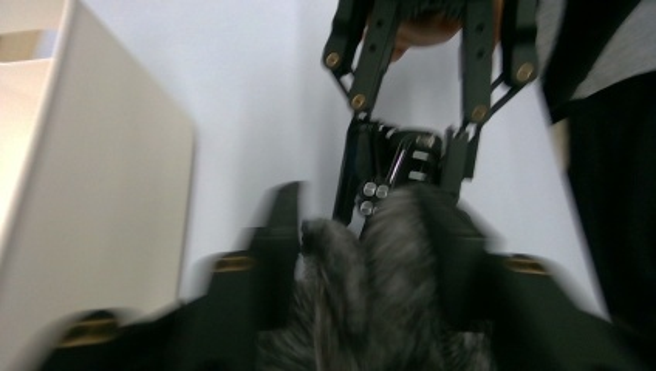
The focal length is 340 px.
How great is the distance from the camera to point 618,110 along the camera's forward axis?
0.355 meters

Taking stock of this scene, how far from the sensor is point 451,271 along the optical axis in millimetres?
75

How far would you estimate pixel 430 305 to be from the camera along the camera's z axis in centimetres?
8.5

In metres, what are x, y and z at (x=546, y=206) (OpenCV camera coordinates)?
(0.161, 0.015, 0.246)

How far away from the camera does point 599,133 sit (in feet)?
1.127

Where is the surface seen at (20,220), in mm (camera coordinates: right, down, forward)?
(-134, 15, 145)

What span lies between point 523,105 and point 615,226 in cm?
14.1

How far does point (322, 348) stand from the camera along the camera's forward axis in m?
0.086

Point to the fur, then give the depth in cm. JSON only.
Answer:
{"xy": [364, 302], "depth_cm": 8.8}

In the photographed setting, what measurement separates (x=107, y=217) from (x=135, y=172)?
0.120 ft

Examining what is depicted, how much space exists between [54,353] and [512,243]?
0.259 meters

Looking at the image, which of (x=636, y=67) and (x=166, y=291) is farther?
(x=636, y=67)

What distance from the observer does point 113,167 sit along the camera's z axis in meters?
0.197

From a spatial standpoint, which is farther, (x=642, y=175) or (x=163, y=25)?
(x=163, y=25)

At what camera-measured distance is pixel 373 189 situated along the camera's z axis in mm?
148

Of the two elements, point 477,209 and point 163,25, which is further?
point 163,25

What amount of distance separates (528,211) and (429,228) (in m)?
0.198

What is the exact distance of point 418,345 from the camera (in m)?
0.084
